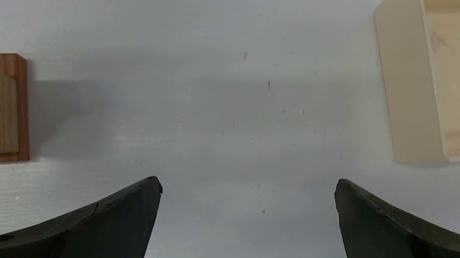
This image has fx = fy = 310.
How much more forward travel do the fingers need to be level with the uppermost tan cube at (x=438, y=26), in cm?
Something like 24.1 centimeters.
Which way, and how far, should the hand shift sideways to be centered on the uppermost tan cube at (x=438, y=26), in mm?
204 millimeters to the right, approximately.
